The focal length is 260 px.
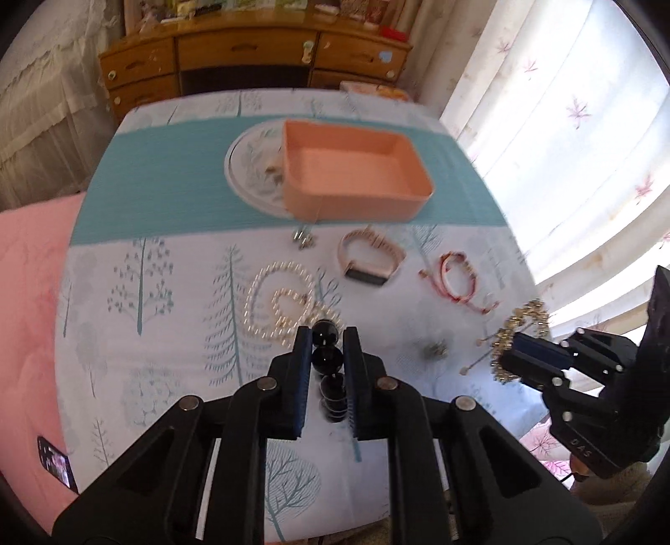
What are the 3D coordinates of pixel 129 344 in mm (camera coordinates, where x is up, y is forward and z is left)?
(-75, 177, 184)

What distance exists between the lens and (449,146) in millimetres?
417

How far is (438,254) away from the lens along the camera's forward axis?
0.29 meters

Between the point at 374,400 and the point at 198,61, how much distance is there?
103.1 cm

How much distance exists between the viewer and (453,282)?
27.3cm

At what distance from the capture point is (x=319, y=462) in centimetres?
16.7

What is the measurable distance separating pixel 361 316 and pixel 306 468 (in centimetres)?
14.8

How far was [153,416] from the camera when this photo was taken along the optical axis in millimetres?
155

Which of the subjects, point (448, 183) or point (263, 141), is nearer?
point (263, 141)

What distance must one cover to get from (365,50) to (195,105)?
0.67 m

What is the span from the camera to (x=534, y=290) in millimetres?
299

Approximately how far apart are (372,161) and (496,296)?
24.7 centimetres

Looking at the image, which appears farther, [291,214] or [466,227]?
[466,227]

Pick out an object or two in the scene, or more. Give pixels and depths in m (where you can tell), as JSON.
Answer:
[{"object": "pink quilt", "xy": [29, 293]}, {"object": "wooden dresser", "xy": [251, 55], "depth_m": 0.638}, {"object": "pearl necklace", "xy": [280, 302]}, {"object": "small metal charm", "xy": [303, 241], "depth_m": 0.257}, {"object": "pink watch band", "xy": [369, 260]}, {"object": "pink box", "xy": [356, 167], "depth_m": 0.326}]

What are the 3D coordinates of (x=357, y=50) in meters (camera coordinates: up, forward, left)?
(0.739, 0.668, -0.099)

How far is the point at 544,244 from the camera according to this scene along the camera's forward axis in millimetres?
382

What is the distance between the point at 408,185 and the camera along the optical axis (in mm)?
327

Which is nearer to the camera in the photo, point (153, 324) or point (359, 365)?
point (359, 365)
